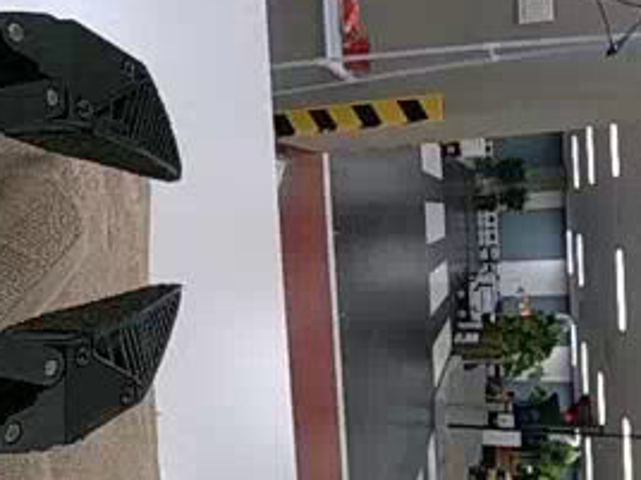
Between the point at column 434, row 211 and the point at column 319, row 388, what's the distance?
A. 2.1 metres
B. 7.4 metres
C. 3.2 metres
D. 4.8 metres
D. 4.8 metres

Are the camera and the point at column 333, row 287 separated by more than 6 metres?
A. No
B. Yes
A. No

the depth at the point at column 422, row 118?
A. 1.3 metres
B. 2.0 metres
B. 2.0 metres

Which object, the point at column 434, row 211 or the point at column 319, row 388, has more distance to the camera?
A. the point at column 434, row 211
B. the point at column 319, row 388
A. the point at column 434, row 211

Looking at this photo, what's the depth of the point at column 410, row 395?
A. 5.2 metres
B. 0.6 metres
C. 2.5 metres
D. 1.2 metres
A. 5.2 metres

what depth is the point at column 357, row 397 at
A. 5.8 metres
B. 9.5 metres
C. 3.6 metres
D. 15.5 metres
C. 3.6 metres

